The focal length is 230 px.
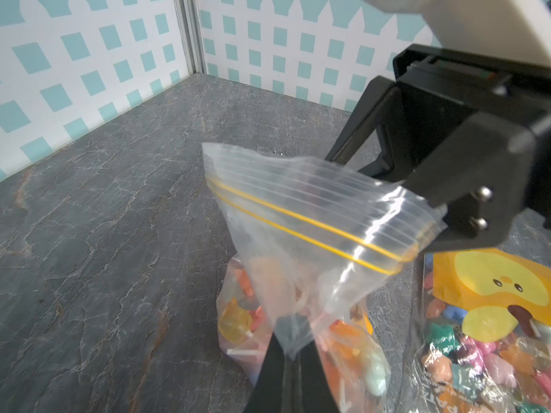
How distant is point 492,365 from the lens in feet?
0.581

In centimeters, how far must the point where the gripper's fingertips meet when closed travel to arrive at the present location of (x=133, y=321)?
17.1

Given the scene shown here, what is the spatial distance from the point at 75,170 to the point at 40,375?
0.744 feet

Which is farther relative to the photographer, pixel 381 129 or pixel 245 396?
pixel 245 396

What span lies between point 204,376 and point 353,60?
525mm

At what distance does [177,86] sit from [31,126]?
24.2 centimetres

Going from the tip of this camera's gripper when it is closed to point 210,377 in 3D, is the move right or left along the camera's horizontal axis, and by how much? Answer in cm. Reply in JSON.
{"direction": "left", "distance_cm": 5.5}

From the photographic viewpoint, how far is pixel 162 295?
0.220m

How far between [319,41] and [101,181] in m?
0.445

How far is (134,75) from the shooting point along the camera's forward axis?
460 mm

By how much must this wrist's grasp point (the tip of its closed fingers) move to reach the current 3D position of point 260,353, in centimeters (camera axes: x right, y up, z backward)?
(-1.6, -4.1, -5.6)

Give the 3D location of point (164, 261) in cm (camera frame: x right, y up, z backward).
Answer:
(-11.0, -5.1, -24.1)

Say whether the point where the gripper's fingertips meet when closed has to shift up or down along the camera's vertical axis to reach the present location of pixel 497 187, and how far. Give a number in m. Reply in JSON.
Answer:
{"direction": "up", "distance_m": 0.055}

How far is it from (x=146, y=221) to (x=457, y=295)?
32.6 cm

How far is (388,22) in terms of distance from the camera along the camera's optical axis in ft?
1.286

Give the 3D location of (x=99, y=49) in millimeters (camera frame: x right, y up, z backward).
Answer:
(-287, 241, -391)

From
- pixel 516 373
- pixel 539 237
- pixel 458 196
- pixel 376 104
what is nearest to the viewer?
pixel 458 196

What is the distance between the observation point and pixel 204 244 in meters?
0.256

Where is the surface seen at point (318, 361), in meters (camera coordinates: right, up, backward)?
(0.013, -0.044, -0.071)

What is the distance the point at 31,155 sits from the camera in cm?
35.5

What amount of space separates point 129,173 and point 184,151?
0.077 m

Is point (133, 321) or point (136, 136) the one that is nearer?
point (133, 321)

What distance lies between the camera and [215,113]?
43.4cm

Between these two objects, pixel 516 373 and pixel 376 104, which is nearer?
pixel 376 104

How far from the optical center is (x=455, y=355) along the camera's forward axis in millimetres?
183

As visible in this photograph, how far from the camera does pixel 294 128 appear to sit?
41.9 centimetres

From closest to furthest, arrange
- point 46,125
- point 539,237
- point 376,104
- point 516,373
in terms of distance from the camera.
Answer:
point 376,104, point 516,373, point 539,237, point 46,125
